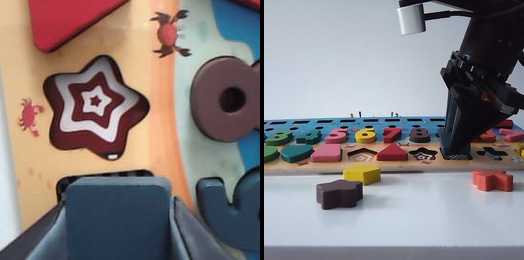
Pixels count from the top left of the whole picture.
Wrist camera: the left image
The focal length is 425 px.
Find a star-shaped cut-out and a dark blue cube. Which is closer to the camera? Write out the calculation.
Star-shaped cut-out: pixel (96, 106), depth ≈ 14.3 cm
Dark blue cube: pixel (120, 232), depth ≈ 11.3 cm
Comparison: 11.3 < 14.3
Closer to the camera: dark blue cube
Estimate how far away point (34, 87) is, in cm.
13.6
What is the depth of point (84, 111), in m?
0.143
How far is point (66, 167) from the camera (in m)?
0.142
